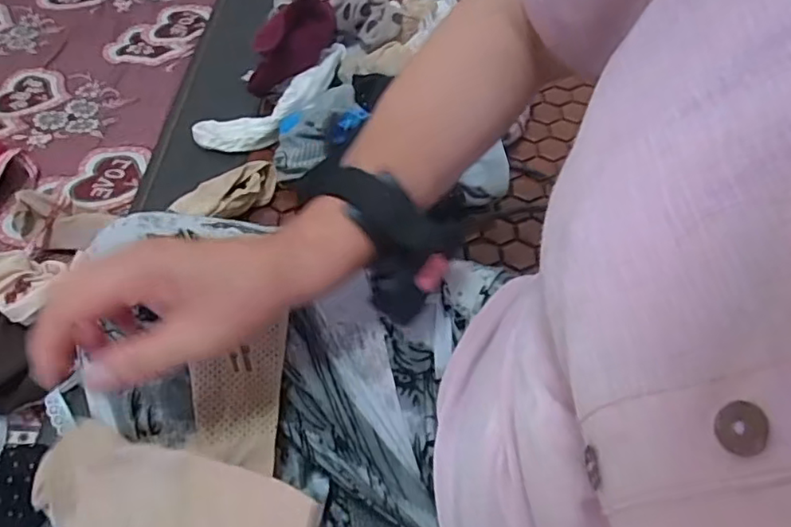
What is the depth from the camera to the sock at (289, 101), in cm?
66.9
